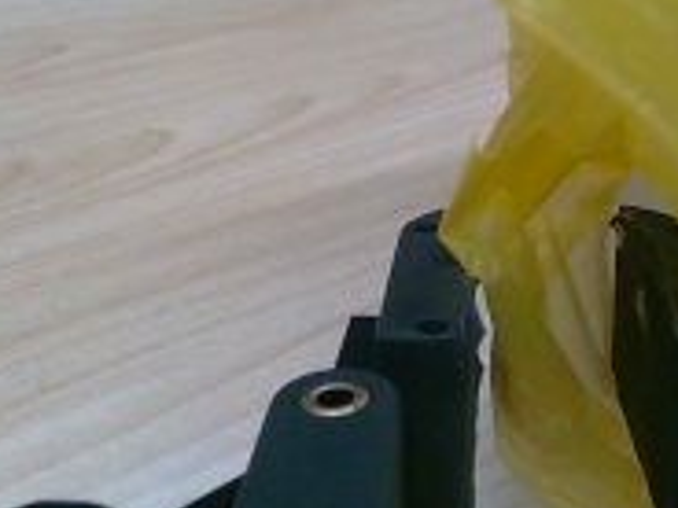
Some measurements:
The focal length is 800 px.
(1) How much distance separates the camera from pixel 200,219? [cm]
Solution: 24.1cm.
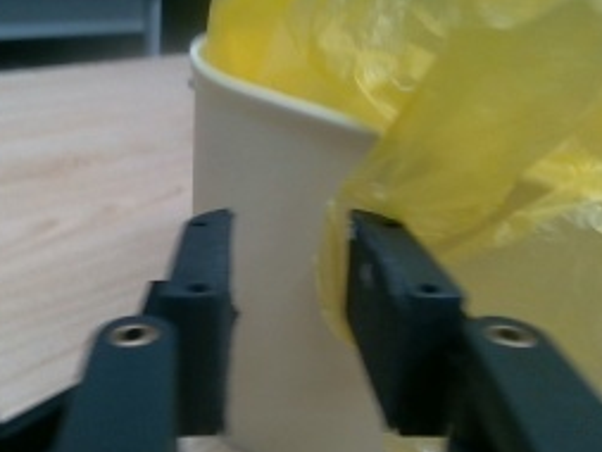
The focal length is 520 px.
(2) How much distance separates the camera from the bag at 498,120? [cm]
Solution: 9.2cm.
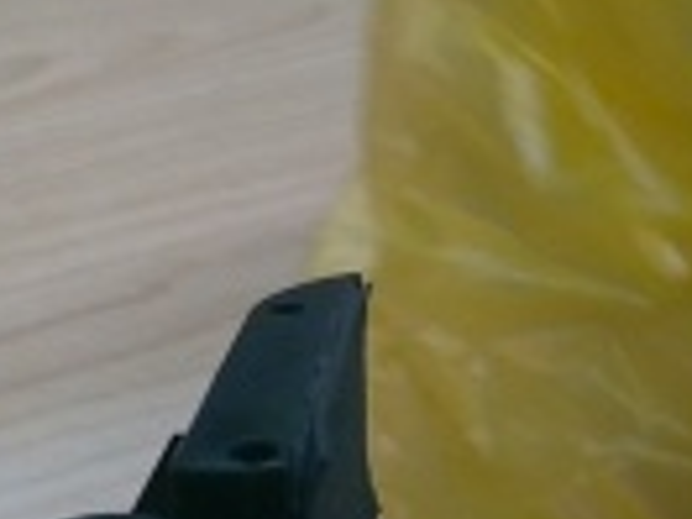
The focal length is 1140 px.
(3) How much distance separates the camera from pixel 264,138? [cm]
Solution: 30.8cm.
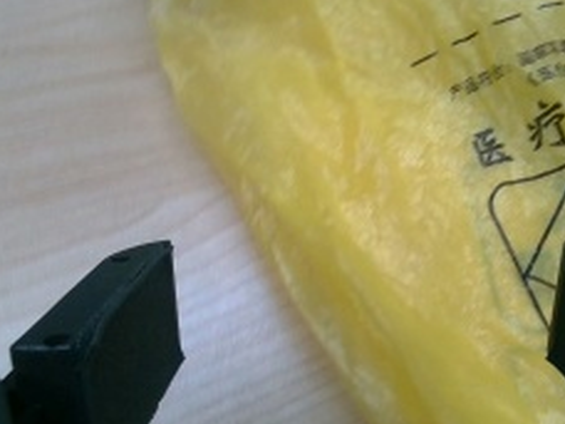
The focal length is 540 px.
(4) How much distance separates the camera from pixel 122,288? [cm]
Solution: 8.1cm.
